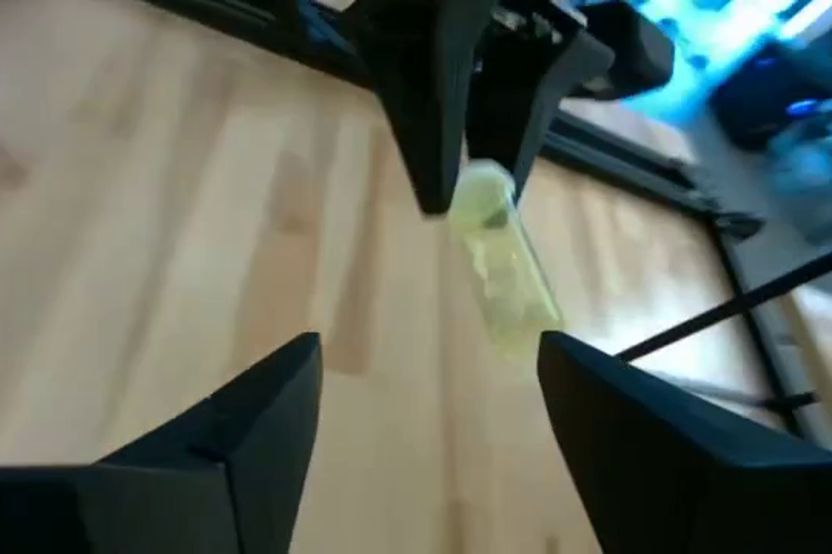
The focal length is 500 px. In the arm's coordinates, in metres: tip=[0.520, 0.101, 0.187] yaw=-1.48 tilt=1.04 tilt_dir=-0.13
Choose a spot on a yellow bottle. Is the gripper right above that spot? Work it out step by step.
Yellow bottle: at (518, 308)
Going straight down, the gripper lands at: (281, 513)
Error right in the image: about 0.037 m
Error up in the image: about 0.034 m
Image right, in the arm's axes = (cos(yaw), sin(yaw)) = (cos(-1.48), sin(-1.48)) = (0.091, -0.996)
Image up, in the arm's axes = (-sin(yaw), cos(yaw)) = (0.996, 0.091)
Move = error right * image right + error up * image up = 0.037 * (0.091, -0.996) + 0.034 * (0.996, 0.091) = (0.037, -0.034) m
Goal = tip + move = (0.520, 0.101) + (0.037, -0.034) = (0.557, 0.067) m
Length of the move = sqrt(0.037^2 + (-0.034)^2) = 0.050 m
Lined up (within 0.02 m)? 0.050 >= 0.02, so no
